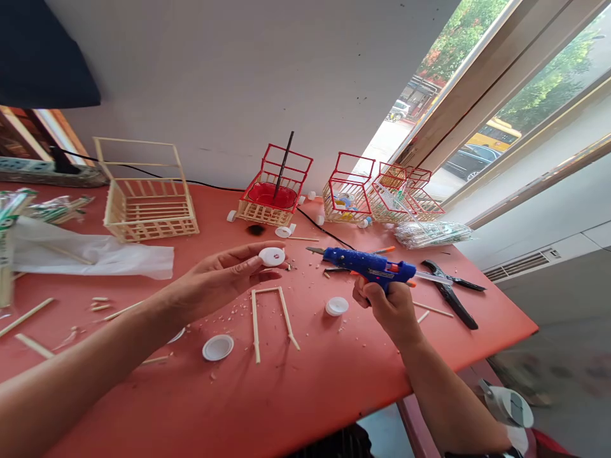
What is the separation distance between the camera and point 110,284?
0.358 meters

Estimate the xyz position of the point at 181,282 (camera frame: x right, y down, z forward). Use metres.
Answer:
(-0.128, 0.075, 0.229)

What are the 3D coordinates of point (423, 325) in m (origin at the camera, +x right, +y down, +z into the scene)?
(0.217, 0.237, 0.348)

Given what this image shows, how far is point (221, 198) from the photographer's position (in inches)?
18.66

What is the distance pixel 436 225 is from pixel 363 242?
223mm

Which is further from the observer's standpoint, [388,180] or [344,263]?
[388,180]

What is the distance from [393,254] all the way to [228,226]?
38.5 cm

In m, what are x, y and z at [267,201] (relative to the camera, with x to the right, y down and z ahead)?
(-0.078, -0.075, 0.442)

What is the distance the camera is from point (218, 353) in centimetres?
25.3

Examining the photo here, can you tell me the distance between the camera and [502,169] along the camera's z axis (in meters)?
0.866

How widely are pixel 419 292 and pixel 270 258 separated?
0.349 metres

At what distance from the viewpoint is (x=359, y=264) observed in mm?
216

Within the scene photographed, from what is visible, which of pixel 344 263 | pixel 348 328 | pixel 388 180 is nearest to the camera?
pixel 344 263

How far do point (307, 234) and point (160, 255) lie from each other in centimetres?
25.3

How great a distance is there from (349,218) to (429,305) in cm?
29.6

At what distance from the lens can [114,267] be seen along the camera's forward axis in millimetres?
299

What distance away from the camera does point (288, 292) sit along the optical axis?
1.106ft

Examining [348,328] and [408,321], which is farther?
[348,328]

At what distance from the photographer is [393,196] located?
0.563 metres

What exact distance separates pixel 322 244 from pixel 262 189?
0.665 ft

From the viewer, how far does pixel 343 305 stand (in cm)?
32.0

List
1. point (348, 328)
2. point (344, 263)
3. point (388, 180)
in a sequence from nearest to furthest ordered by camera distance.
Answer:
point (344, 263)
point (348, 328)
point (388, 180)
